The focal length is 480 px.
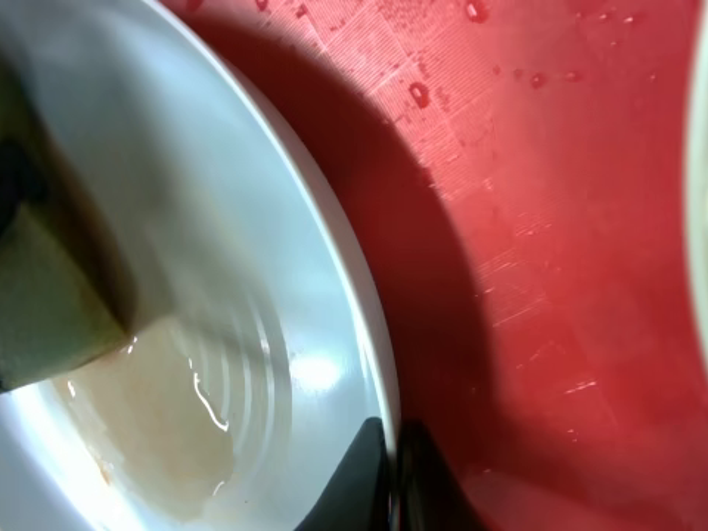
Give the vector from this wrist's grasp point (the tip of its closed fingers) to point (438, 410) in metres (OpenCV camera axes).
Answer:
(0.009, -0.005, 0.002)

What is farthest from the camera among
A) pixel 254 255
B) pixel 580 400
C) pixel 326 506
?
pixel 254 255

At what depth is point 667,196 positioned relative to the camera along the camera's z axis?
0.222ft

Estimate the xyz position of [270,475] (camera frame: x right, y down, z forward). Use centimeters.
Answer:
(-2.0, 5.1, 11.8)

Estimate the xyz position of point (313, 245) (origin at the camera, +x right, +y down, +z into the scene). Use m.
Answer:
(-0.008, -0.004, 0.096)

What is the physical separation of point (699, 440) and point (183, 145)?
0.370 feet

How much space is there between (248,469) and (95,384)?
5.5cm

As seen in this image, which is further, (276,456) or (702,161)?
(276,456)

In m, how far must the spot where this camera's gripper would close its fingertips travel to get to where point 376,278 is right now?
0.03

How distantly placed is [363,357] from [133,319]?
67mm

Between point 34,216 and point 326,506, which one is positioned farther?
point 34,216

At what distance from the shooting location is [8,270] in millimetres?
122

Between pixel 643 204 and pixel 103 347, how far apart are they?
12.8 cm

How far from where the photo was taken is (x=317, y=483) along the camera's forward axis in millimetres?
111

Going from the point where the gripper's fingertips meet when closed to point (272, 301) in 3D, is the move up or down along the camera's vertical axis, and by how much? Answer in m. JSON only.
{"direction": "up", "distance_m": 0.027}

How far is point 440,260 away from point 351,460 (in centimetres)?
3.8

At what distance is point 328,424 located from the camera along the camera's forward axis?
0.10 m

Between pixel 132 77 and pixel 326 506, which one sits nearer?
pixel 326 506

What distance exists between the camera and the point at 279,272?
0.334ft

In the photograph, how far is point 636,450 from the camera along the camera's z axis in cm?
7.8

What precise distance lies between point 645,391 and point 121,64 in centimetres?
12.3

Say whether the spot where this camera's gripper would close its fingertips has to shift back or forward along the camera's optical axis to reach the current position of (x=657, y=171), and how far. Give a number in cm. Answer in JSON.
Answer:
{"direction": "back", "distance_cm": 2.7}

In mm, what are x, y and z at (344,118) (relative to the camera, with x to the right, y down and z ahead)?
(-2, -28, 92)

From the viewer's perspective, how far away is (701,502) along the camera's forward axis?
2.94 inches

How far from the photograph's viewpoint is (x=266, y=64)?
98mm

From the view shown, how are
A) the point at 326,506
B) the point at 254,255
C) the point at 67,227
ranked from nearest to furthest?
the point at 326,506, the point at 254,255, the point at 67,227

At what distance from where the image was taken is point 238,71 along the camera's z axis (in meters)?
0.10
